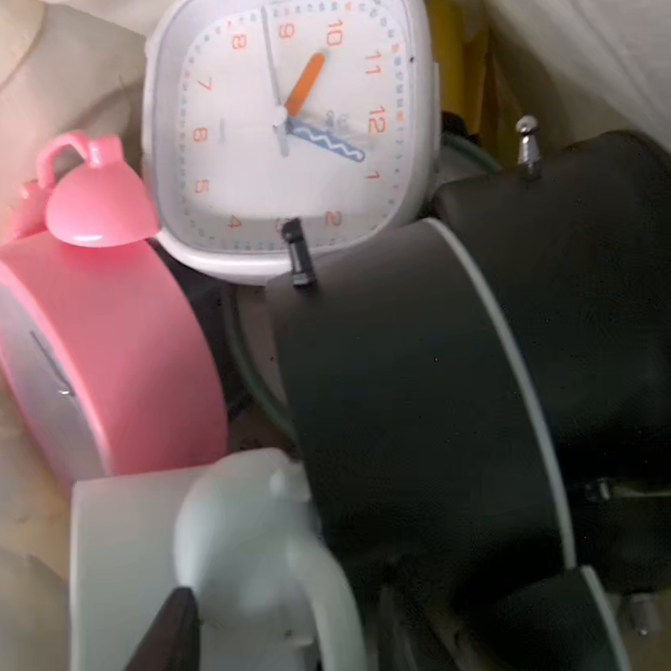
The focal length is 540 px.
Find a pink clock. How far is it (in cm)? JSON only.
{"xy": [103, 355], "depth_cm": 15.7}
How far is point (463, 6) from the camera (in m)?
0.17
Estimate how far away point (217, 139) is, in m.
0.17
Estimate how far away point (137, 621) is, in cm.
9.2
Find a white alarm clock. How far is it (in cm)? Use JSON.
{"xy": [289, 89], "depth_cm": 16.5}
